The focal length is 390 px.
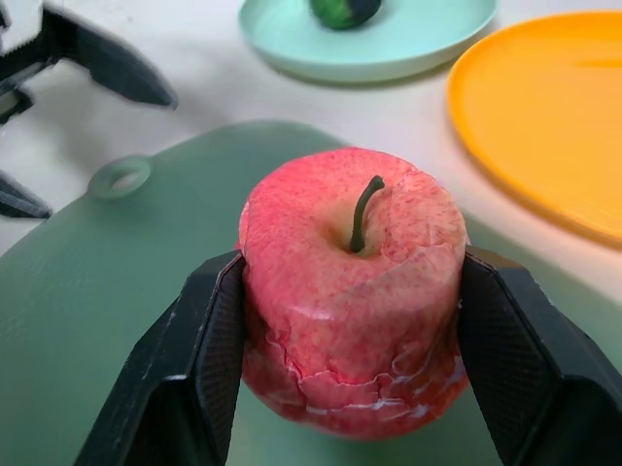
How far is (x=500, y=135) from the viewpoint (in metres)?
0.210

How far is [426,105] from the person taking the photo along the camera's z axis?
9.43 inches

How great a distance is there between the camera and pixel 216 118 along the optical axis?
25.2 centimetres

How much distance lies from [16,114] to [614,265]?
28.0cm

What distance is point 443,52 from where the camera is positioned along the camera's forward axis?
0.251 m

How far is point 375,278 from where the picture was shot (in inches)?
2.93

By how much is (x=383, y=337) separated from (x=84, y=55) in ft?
0.630

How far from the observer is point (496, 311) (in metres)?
0.070

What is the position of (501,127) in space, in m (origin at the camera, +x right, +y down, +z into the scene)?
(0.110, -0.059, 0.213)

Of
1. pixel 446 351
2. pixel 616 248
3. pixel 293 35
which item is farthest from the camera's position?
pixel 293 35

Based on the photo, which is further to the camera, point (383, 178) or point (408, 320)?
point (383, 178)

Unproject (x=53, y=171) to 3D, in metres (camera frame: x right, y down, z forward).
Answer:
(-0.155, -0.038, 0.234)

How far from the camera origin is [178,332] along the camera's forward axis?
0.064 m

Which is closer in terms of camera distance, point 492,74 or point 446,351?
point 446,351

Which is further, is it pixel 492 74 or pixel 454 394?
pixel 492 74

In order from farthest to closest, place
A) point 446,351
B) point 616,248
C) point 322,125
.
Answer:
point 322,125
point 616,248
point 446,351

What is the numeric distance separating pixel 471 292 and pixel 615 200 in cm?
14.7

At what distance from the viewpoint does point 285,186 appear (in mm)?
99

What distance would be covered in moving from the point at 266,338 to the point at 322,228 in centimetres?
2.7

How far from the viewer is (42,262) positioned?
0.186 meters

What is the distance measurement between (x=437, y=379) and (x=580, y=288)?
0.108 m

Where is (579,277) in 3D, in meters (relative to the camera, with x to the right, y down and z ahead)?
(0.112, 0.018, 0.155)

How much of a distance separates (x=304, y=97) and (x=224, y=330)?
21.9 cm
